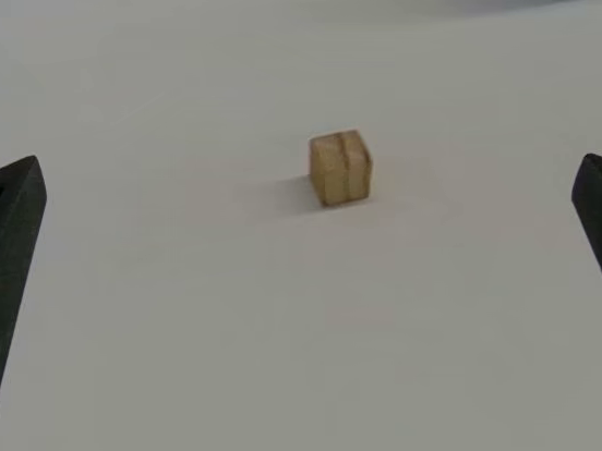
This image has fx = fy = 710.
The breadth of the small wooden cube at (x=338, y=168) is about 33 mm.
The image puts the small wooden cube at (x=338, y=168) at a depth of 342 mm.
